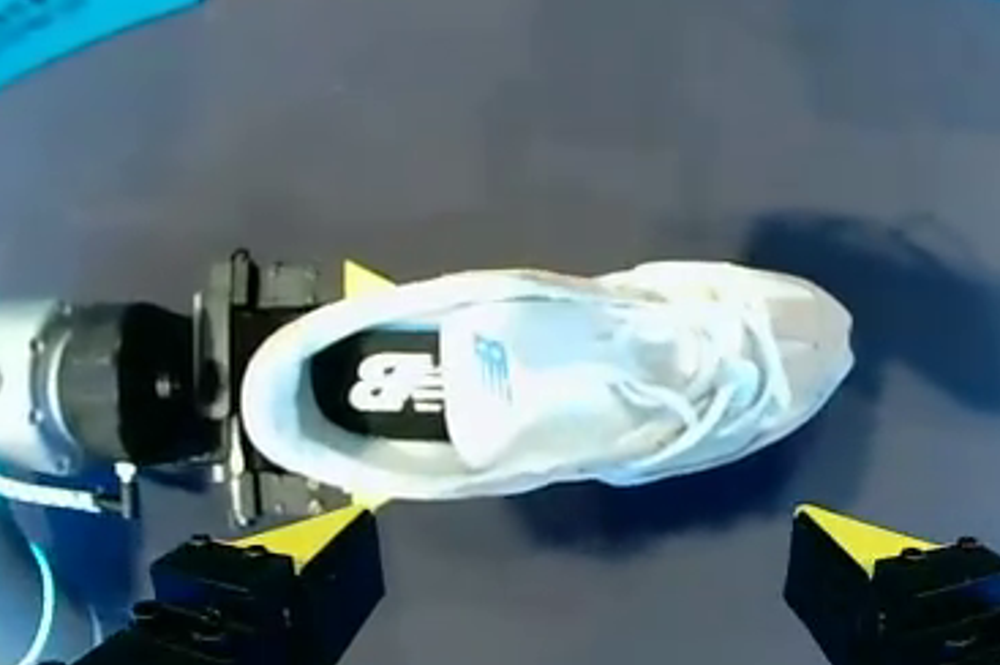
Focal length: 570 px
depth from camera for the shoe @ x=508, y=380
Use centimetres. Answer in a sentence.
The depth of the shoe @ x=508, y=380 is 21.4 cm.
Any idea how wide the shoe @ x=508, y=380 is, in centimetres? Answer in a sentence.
In reality, the shoe @ x=508, y=380 is 7.9 cm wide.
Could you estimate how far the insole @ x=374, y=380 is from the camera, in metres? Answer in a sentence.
The estimated depth of the insole @ x=374, y=380 from the camera is 0.255 m.
